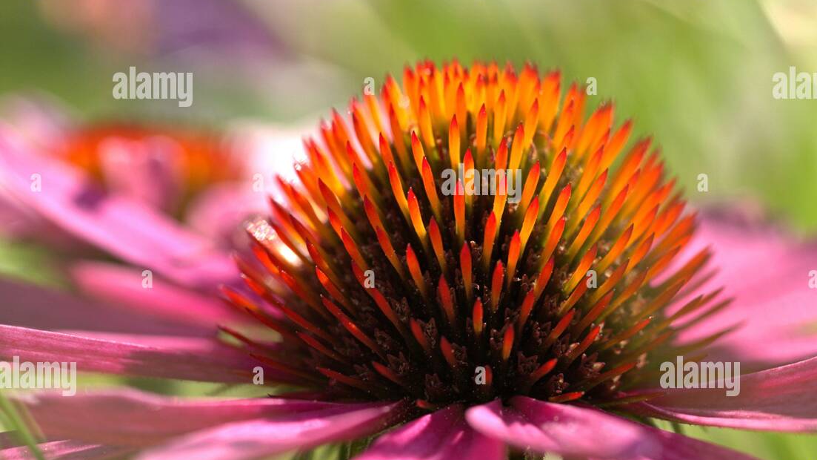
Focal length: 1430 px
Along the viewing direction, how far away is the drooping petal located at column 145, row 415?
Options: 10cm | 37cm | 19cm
10cm

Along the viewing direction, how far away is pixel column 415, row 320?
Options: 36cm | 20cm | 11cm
11cm

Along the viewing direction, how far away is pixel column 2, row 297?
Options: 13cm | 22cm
13cm

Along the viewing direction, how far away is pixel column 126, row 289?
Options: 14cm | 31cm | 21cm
14cm

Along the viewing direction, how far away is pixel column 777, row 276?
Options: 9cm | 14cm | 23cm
14cm

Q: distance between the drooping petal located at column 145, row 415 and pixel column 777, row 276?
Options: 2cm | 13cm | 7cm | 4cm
7cm

